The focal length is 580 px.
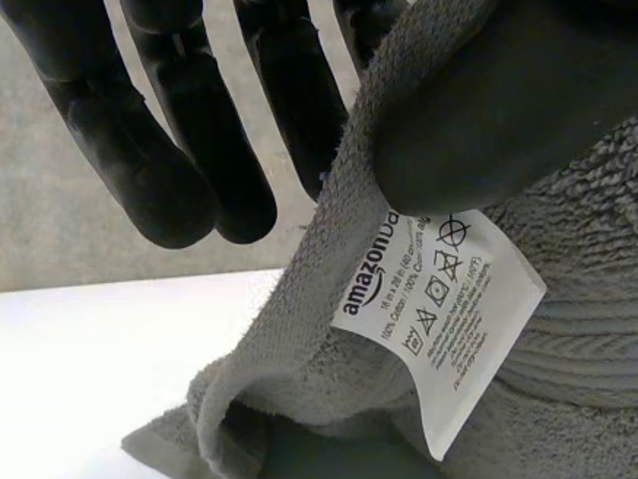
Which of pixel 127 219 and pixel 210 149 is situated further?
pixel 127 219

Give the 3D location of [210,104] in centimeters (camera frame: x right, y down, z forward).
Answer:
(-2.7, -3.3, 14.3)

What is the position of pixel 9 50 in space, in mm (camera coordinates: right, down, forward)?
(-316, -193, 597)

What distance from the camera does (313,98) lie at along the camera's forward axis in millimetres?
146

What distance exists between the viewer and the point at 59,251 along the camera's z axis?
65.4 centimetres

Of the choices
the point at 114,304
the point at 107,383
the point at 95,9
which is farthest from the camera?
the point at 114,304

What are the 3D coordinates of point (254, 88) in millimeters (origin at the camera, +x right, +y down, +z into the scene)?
(-71, -169, 648)

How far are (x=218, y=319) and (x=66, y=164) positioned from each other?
0.248 m

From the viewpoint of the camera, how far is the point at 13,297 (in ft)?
2.098

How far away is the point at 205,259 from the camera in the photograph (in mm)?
686

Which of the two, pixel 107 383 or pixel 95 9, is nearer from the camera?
pixel 95 9

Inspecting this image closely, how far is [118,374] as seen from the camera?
0.462 m

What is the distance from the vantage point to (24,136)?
619 millimetres

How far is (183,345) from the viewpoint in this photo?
50.9cm

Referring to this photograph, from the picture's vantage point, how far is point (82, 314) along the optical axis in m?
0.583

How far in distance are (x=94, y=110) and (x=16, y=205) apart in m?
0.587

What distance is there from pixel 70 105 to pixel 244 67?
545mm

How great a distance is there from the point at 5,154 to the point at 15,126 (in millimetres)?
32

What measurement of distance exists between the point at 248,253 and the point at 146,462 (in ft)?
1.216

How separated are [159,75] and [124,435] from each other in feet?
0.995

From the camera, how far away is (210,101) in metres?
0.143

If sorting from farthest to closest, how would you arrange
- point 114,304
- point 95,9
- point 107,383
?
point 114,304, point 107,383, point 95,9

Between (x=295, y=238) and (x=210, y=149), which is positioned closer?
(x=210, y=149)
